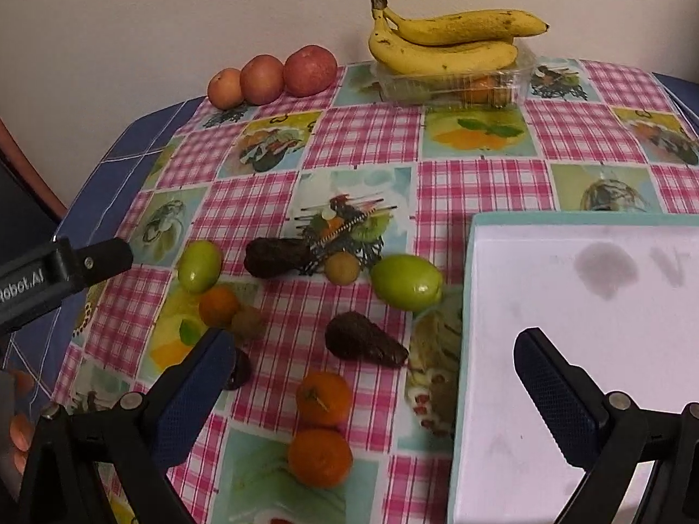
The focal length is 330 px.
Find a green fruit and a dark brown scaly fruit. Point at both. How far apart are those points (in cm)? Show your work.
Green fruit: pixel (407, 282), depth ≈ 21.5 cm
Dark brown scaly fruit: pixel (353, 338), depth ≈ 20.5 cm
Difference in the image plane ≈ 4.9 cm
Depth difference = 21.5 - 20.5 = 1.0 cm
Straight-line distance = √(difference in the image plane² + depth difference²) = √(4.9² + 1.0²) = 5.0 cm
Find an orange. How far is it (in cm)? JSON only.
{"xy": [320, 455], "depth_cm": 16.1}
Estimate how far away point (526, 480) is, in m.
0.15
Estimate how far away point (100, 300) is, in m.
0.31
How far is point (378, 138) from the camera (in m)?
0.35
